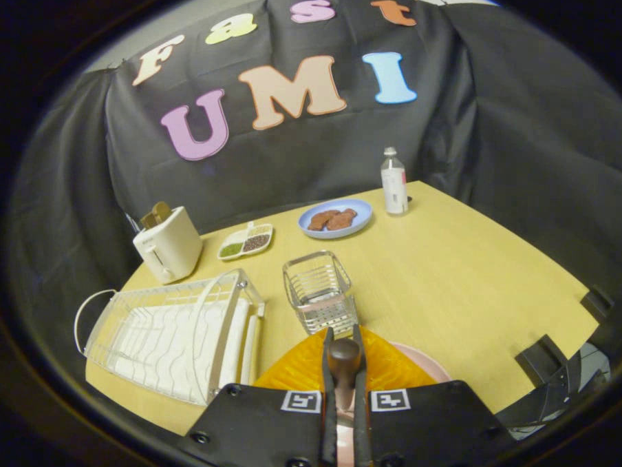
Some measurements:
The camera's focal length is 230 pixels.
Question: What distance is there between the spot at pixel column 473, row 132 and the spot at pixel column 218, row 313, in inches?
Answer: 44.6 in.

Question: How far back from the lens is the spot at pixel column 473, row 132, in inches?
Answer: 27.0 in.

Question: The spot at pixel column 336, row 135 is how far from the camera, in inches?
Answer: 29.7 in.

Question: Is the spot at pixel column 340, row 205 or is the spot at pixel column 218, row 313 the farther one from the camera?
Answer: The spot at pixel column 340, row 205.

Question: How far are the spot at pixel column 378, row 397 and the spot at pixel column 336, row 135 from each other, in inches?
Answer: 33.4 in.

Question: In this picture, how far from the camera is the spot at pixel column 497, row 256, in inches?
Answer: 12.0 in.

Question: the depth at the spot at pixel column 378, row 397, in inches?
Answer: 2.3 in.

